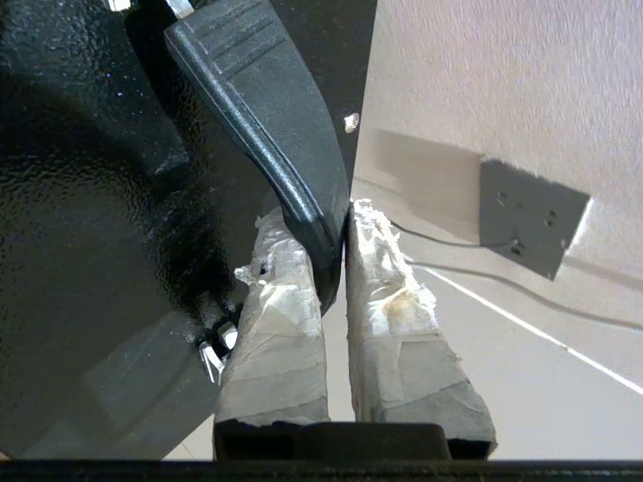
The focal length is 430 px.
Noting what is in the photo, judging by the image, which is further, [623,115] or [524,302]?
[524,302]

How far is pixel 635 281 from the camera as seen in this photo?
0.43 meters

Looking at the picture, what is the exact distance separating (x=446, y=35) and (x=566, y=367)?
57.8cm

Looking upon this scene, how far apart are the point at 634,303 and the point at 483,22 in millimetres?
353

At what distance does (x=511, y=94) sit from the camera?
0.31 m

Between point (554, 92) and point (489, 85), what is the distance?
42mm

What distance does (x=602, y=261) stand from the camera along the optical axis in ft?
1.42

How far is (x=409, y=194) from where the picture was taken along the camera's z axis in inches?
20.96

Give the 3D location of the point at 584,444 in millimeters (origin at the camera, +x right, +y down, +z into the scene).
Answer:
(372, 291, 635)

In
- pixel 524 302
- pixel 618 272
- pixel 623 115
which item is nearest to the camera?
pixel 623 115

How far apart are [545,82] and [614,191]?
0.11 metres

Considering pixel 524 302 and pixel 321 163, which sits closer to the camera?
pixel 321 163

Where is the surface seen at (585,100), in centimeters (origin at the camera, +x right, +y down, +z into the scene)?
(16.3, -8.8, 27.9)

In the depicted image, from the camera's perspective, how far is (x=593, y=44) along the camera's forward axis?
24.4cm

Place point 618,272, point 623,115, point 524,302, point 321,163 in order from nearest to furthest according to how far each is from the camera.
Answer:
point 321,163
point 623,115
point 618,272
point 524,302

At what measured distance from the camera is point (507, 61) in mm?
284

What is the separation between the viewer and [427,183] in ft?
1.59

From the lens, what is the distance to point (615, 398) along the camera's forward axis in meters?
0.62

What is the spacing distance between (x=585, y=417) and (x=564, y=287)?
0.26 metres

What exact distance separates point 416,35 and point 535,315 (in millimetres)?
487

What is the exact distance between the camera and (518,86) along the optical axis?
29.8 centimetres

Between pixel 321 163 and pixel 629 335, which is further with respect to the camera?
pixel 629 335

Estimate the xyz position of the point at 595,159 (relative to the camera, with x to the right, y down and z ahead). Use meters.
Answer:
(0.194, -0.058, 0.319)
